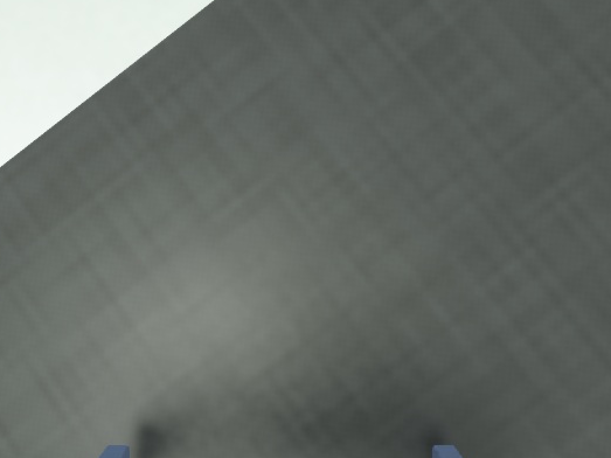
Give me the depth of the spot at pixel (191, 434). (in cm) approximately 13.5 cm
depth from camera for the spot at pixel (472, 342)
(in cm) approximately 13.5 cm
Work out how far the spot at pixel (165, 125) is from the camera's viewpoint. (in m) approximately 0.146 m
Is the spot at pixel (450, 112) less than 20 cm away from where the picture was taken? yes
